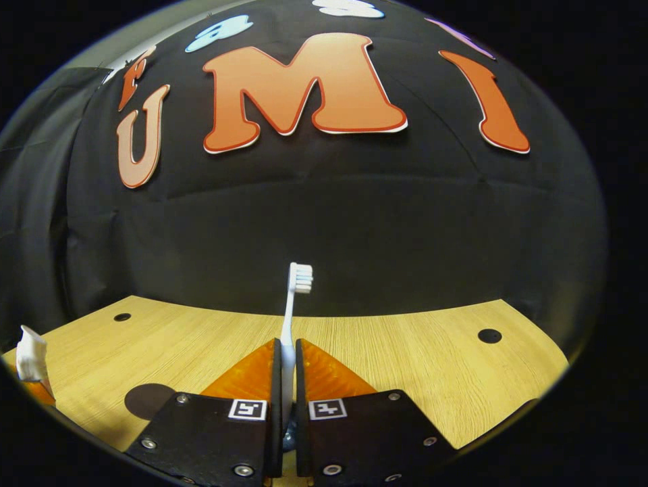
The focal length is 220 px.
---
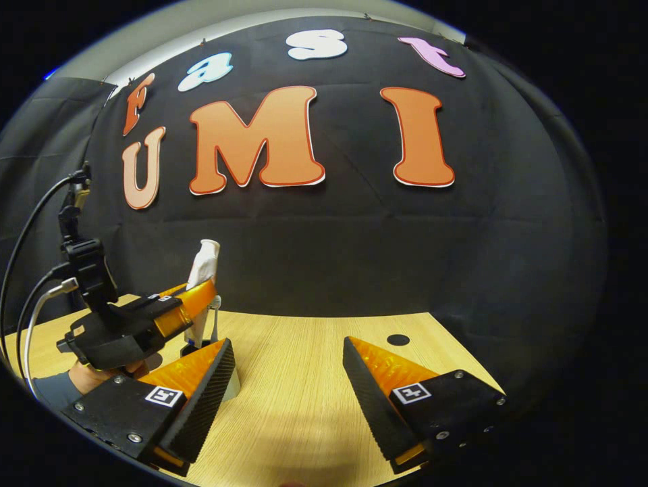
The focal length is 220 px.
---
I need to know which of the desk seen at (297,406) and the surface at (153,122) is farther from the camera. The surface at (153,122).
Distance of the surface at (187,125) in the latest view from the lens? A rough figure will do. 441 millimeters.
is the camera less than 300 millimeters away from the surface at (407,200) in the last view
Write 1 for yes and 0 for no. 0
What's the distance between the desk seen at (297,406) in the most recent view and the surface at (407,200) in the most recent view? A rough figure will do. 481 millimeters.
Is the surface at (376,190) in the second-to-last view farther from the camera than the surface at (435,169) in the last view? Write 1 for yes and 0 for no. 0
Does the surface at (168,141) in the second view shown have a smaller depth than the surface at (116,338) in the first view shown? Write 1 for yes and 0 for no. 0
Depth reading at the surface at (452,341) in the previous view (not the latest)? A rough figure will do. 294 millimeters.
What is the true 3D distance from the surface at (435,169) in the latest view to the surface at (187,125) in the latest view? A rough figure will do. 666 millimeters.
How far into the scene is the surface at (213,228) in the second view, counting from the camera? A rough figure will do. 513 millimeters.
